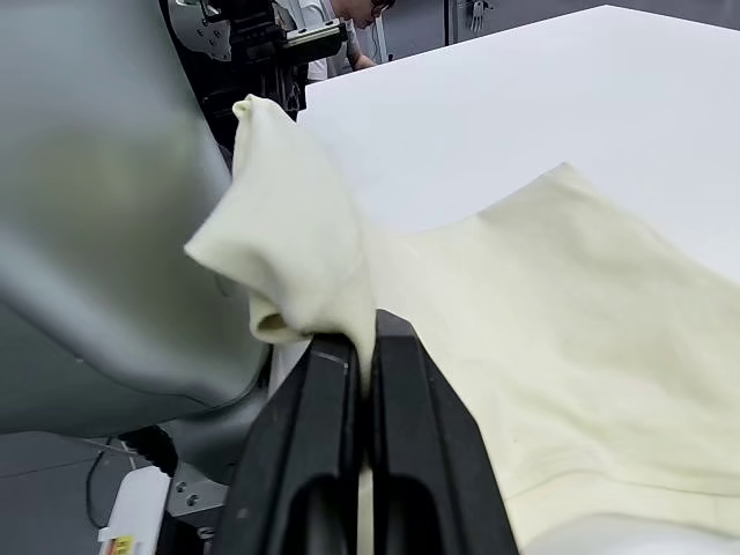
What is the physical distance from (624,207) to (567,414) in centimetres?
19.9

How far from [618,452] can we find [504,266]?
13.9 centimetres

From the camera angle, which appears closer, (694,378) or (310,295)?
(310,295)

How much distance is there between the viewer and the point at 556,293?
228 millimetres

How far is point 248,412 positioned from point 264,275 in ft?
0.605

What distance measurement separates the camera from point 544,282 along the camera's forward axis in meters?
0.240

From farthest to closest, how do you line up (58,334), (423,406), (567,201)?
1. (567,201)
2. (58,334)
3. (423,406)

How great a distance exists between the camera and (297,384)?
64 millimetres

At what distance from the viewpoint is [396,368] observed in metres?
0.066

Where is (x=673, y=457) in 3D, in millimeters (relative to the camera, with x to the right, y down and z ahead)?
(130, 68, 149)

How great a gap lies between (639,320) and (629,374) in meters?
0.040

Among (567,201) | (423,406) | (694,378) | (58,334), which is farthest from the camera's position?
(567,201)

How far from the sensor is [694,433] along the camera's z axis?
15.4 centimetres

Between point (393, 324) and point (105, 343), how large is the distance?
0.119 metres

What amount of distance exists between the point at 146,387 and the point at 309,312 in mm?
122

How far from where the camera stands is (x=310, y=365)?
66 mm

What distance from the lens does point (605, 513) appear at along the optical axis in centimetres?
14.2

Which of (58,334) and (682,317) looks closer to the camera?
(58,334)

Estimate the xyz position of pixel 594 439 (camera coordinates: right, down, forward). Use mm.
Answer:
(101, 64, 158)

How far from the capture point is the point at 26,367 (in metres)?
0.126

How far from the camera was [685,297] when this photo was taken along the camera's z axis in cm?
20.6

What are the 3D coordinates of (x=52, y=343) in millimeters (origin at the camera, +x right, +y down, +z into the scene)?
(-110, 16, 122)

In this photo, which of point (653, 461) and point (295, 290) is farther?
point (653, 461)
